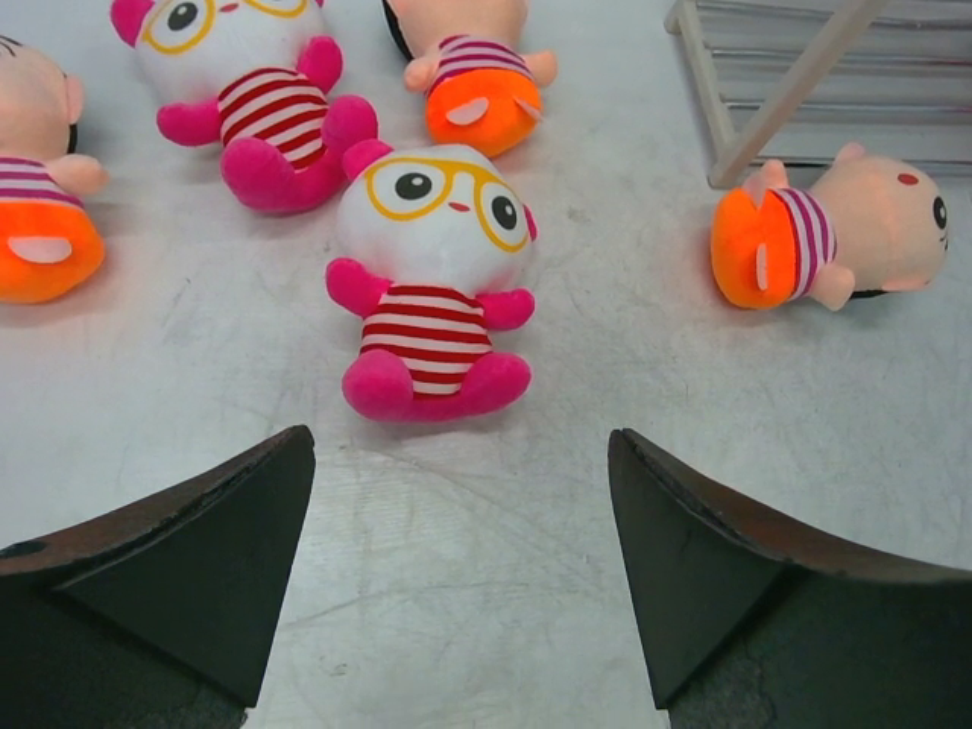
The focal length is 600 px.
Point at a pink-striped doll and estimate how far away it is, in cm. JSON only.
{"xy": [240, 72], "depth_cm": 38.7}
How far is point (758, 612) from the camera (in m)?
0.069
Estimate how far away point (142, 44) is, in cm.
39.9
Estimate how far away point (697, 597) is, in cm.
8.8
